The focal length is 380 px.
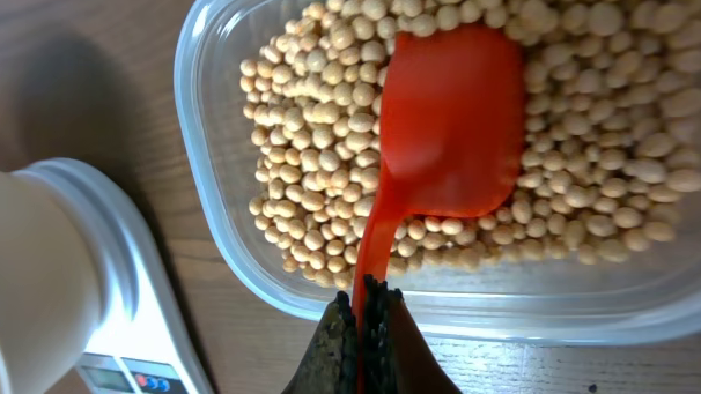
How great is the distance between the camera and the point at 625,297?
0.094 m

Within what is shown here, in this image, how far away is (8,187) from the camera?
220 mm

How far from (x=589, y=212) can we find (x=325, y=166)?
0.278 feet

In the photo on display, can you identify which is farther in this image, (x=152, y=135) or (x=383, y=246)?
(x=152, y=135)

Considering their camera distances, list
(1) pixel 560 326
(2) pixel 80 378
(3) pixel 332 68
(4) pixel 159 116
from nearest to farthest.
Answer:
(1) pixel 560 326 < (3) pixel 332 68 < (4) pixel 159 116 < (2) pixel 80 378

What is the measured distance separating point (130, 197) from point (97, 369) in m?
0.174

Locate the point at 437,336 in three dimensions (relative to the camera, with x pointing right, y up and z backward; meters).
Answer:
(0.045, -0.073, -0.194)

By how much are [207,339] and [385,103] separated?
248 mm

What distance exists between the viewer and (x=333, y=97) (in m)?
0.128

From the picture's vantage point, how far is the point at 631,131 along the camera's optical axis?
0.321 feet

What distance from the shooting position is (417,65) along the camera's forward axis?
106 mm

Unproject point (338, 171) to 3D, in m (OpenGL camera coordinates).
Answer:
(-0.004, 0.009, -0.133)

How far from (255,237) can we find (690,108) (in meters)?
0.134

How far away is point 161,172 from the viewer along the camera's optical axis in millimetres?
251

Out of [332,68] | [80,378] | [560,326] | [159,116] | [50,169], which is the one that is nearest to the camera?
[560,326]

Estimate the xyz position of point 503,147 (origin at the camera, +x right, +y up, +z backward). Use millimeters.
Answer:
(43, 14, -104)

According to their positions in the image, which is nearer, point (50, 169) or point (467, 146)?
point (467, 146)

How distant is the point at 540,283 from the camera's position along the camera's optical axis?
0.533 ft

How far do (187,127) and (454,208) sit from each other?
3.69 inches

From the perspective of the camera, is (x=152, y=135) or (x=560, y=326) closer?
(x=560, y=326)

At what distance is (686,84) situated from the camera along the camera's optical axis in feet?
0.289

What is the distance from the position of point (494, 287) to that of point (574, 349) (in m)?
0.046

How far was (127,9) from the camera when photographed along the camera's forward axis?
223 millimetres
